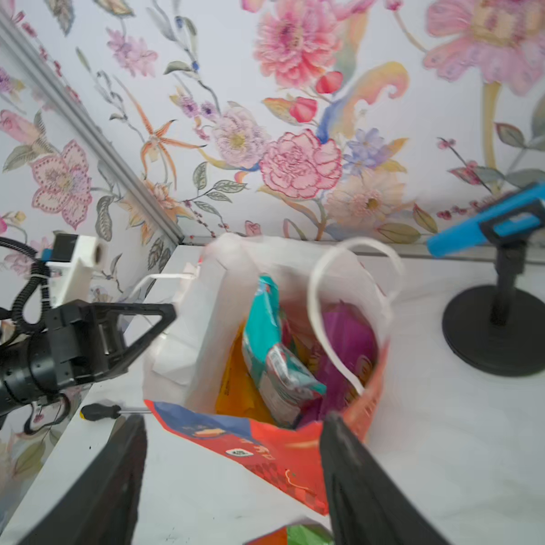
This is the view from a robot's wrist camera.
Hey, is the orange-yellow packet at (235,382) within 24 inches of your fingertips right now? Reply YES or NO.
YES
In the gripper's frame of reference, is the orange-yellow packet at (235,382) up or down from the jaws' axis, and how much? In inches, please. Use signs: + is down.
8.2
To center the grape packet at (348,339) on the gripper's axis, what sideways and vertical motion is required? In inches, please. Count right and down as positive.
(4.8, 4.7)
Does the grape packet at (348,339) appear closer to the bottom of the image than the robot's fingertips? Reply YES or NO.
NO
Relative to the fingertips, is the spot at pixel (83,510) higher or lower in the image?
lower
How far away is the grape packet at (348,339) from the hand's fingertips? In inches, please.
9.6
